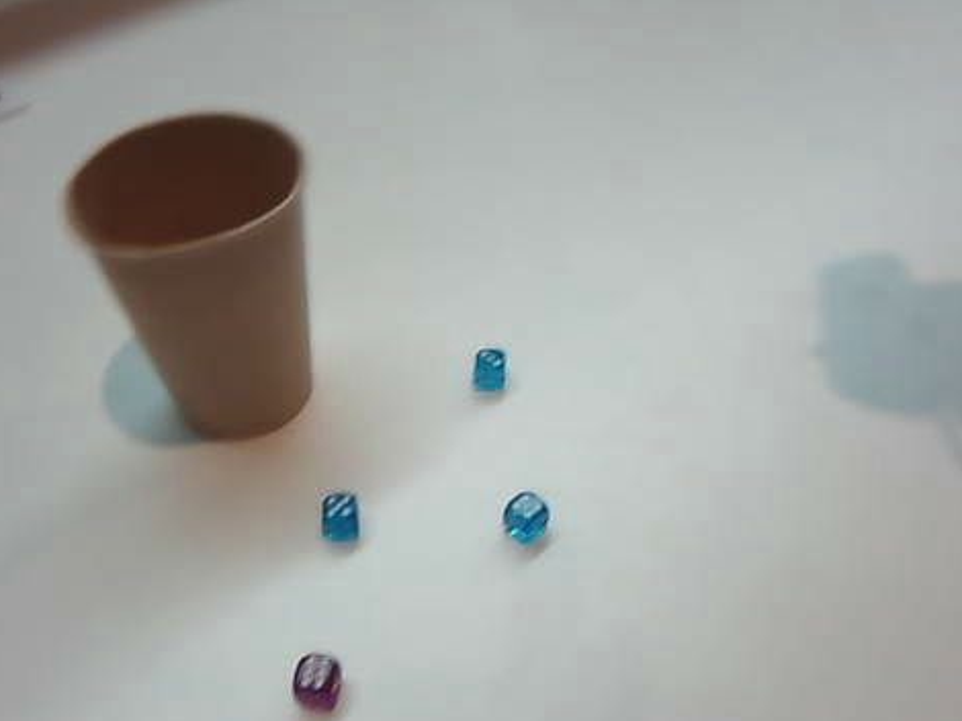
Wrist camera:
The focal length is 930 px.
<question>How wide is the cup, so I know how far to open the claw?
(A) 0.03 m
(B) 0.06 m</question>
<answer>(B)</answer>
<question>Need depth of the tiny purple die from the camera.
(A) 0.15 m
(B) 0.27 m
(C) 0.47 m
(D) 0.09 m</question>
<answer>(B)</answer>
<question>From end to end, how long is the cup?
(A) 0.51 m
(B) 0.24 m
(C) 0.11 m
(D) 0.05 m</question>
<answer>(C)</answer>
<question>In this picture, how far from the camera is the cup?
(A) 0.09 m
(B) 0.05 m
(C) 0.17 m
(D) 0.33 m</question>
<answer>(D)</answer>
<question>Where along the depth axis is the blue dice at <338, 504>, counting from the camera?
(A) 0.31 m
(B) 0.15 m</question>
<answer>(A)</answer>
